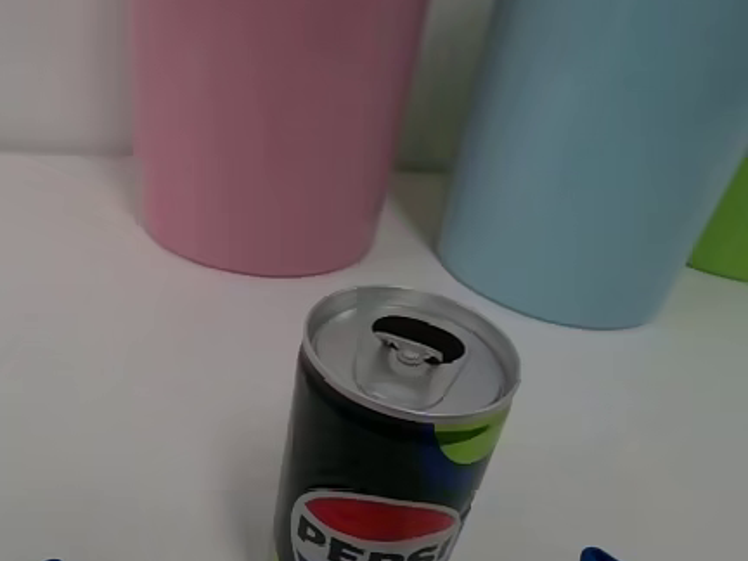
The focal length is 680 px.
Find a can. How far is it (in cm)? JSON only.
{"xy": [400, 487], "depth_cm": 15.3}
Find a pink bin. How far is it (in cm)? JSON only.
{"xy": [284, 33], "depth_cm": 30.6}
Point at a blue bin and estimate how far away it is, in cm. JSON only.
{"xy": [606, 85], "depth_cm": 31.4}
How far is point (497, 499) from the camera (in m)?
0.27
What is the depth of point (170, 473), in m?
0.26
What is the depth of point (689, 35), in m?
0.29
